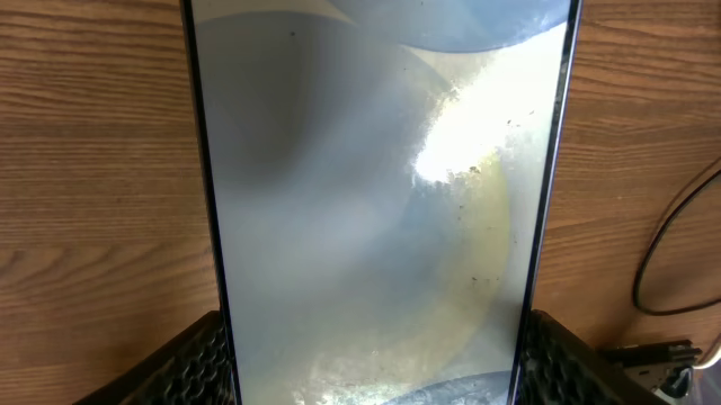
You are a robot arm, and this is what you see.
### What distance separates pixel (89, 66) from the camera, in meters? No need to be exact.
0.21 m

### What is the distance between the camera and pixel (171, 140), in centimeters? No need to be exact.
23 cm

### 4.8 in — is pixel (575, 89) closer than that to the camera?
no

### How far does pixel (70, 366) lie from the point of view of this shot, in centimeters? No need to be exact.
32 cm

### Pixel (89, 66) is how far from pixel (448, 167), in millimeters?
225 mm

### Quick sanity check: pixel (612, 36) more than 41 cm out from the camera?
no

